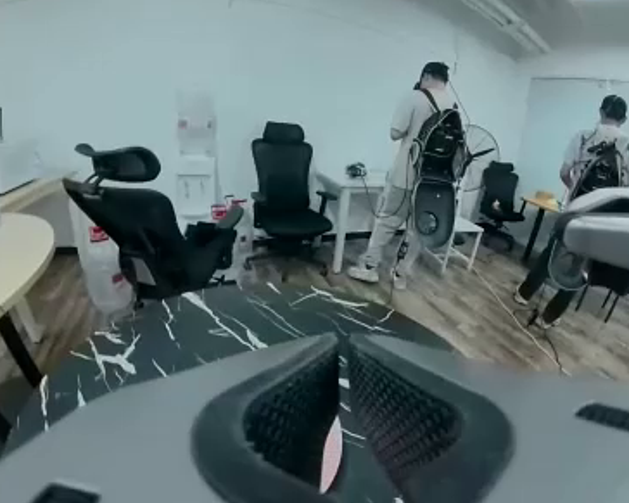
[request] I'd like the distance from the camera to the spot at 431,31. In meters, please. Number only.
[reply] 1.99
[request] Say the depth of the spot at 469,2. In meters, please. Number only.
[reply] 1.63
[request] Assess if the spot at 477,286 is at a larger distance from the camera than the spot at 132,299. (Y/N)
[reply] Y.
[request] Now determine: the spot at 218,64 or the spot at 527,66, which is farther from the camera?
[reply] spot at 527,66
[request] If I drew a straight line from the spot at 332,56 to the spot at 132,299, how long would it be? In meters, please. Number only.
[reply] 2.34
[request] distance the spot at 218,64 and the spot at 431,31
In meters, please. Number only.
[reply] 2.20
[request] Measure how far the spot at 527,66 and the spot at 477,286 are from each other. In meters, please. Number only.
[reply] 3.29
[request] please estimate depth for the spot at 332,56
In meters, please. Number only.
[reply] 1.82
